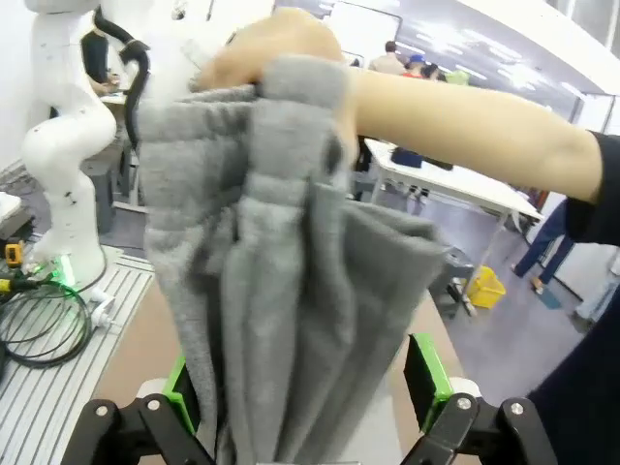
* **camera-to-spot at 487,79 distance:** 5.05 meters
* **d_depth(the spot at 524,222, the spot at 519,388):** 2.45 meters
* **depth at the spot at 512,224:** 4.46 meters
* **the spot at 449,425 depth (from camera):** 0.09 meters
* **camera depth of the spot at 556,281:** 3.19 meters
